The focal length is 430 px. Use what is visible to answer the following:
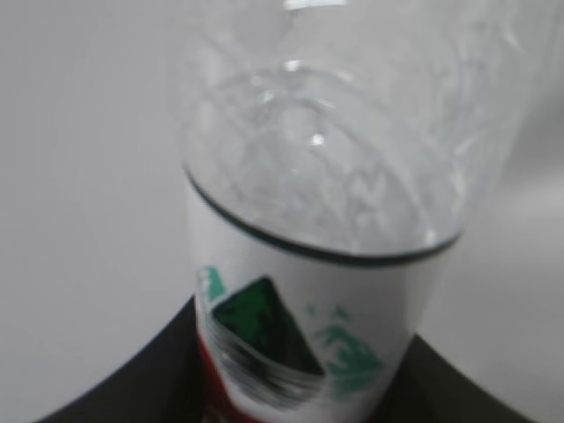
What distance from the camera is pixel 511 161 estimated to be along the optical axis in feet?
0.77

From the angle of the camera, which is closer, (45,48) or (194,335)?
(194,335)

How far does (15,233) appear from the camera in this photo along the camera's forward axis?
0.915 ft

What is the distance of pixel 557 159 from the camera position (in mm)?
213

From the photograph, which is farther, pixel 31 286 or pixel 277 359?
pixel 31 286

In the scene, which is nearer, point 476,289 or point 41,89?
point 476,289

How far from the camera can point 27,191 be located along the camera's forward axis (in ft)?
0.93

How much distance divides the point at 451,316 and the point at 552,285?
6.7 centimetres

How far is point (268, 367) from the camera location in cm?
7.2

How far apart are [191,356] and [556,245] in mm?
194

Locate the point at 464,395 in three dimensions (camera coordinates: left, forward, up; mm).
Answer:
(-31, 74, -34)

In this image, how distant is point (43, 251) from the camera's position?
0.28 metres

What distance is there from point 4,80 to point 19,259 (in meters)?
0.12

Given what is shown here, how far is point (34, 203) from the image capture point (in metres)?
0.28

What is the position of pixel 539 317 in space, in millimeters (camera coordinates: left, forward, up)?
(-126, 215, -59)

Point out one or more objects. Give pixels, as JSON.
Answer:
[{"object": "bottle", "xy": [326, 220]}]

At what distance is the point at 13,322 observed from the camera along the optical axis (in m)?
0.27

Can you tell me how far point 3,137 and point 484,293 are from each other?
313mm
